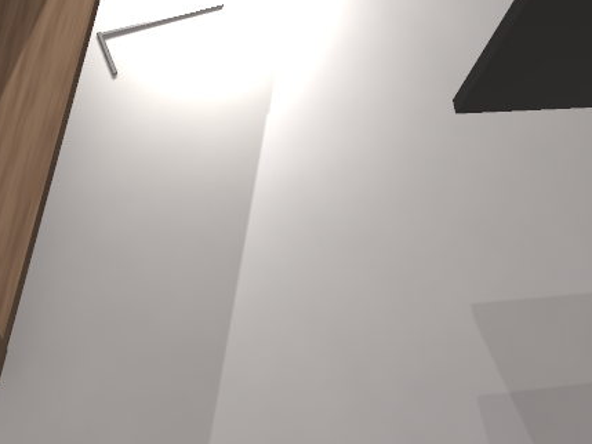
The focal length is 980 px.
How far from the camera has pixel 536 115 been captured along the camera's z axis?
0.60 metres

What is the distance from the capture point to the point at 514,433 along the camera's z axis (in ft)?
1.73

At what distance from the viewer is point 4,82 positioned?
0.54 meters

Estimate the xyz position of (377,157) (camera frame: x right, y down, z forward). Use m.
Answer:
(0.048, -0.038, 0.577)

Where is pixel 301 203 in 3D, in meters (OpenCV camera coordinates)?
(0.003, -0.011, 0.559)

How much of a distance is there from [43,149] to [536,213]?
11.24 inches

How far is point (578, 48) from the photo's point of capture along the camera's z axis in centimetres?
44.1

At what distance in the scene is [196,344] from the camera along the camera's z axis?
0.52 m

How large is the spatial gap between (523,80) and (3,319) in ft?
0.93

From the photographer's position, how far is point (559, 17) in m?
0.41

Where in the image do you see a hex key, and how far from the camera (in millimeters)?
(145,24), 584 millimeters

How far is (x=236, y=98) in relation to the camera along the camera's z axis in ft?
1.90

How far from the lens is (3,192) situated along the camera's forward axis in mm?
518
